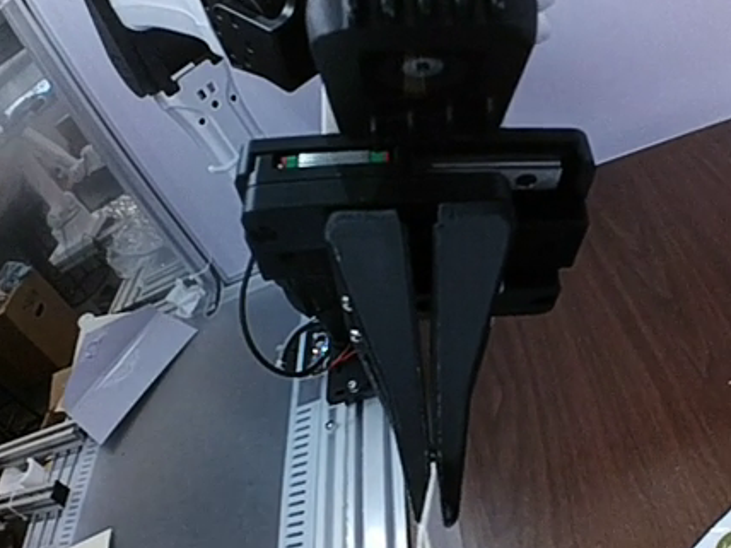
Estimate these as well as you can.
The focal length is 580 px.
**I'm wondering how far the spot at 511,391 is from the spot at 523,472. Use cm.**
8.4 cm

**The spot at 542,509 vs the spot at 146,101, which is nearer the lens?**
the spot at 542,509

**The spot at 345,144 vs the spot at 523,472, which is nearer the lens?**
the spot at 345,144

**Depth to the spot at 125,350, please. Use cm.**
83.5 cm

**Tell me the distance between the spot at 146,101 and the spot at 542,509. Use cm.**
65.6 cm

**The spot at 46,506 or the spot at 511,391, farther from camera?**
the spot at 46,506

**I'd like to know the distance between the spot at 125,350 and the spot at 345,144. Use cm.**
78.4 cm

